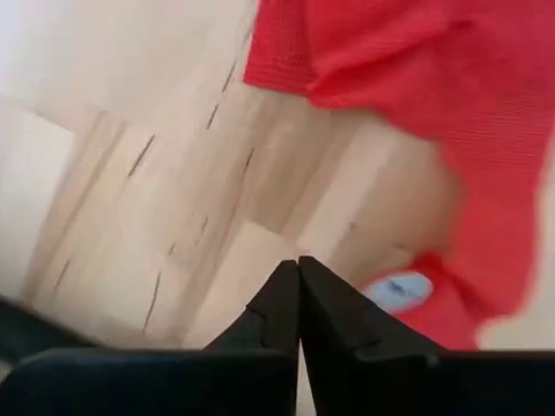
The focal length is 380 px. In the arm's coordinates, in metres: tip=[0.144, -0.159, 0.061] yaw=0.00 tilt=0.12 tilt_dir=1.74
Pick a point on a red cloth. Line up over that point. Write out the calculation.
Red cloth: pixel (458, 65)
Where the gripper would land: (283, 209)
Error right in the image ≈ 0.078 m
Error up in the image ≈ 0.069 m
Image right, in the arm's axes = (cos(yaw), sin(yaw)) = (cos(0.00), sin(0.00)) = (1.000, 0.000)
Image up, in the arm's axes = (-sin(yaw), cos(yaw)) = (0.000, 1.000)
Move = error right × image right + error up × image up = 0.078 × (1.000, 0.000) + 0.069 × (0.000, 1.000) = (0.078, 0.069) m
Target = tip + move = (0.144, -0.159) + (0.078, 0.069) = (0.222, -0.090) m
Distance to move = √(0.078² + 0.069²) = 0.104 m
Already lined up (within 0.02 m)? 0.104 ≥ 0.02, so no
